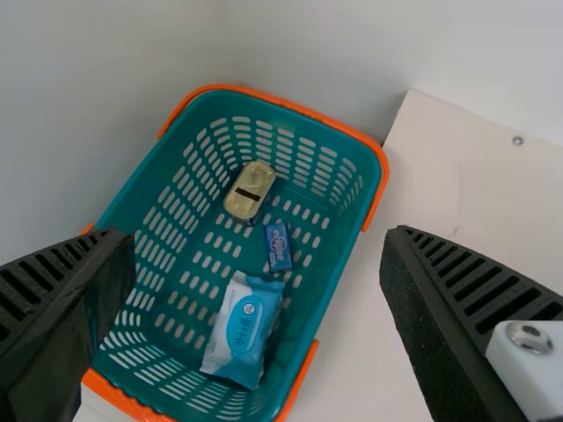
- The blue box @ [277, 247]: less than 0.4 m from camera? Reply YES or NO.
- NO
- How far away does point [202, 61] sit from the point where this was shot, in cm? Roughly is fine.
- 57 cm
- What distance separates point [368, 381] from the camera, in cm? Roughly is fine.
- 37 cm
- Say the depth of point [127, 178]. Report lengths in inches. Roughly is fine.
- 21 in
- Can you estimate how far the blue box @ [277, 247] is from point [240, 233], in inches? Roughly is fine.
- 3 in
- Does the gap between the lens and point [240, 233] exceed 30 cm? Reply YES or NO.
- YES
